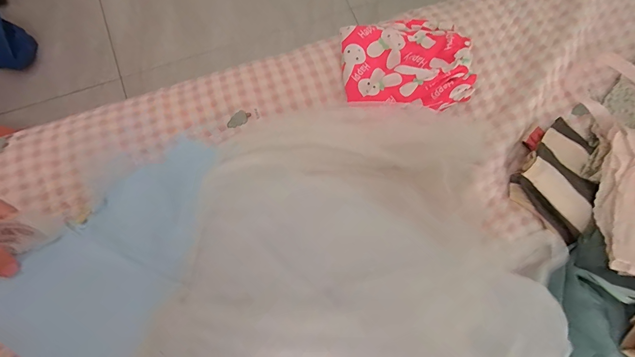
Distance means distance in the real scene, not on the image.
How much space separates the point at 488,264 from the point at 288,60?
0.44 metres

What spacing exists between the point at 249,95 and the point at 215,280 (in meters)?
0.31

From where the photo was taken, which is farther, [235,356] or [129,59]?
[129,59]

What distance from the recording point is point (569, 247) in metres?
0.45

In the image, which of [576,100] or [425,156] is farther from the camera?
[576,100]

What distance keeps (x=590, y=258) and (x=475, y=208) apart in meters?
0.17

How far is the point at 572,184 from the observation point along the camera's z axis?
1.514 feet

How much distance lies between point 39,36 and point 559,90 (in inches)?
59.88

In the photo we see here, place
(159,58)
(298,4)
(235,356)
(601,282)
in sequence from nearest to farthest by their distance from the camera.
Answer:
(235,356) → (601,282) → (159,58) → (298,4)

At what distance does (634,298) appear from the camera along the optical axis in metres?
0.39

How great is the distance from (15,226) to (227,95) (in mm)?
316

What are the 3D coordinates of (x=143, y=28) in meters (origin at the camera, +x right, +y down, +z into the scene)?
(-0.591, -0.509, 1.021)

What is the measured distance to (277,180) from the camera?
0.33 metres

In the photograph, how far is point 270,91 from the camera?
0.51 m

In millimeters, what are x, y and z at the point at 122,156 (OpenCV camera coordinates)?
(-309, -34, 475)

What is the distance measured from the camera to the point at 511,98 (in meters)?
0.51

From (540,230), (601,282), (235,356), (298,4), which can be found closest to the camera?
(235,356)

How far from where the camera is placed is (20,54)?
988 millimetres

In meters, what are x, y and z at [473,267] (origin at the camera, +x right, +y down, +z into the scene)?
(0.159, 0.091, 0.308)

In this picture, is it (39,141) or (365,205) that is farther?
(39,141)

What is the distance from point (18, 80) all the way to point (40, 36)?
0.588 feet

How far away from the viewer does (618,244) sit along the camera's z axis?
0.40 metres

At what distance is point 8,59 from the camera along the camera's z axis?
0.98 m
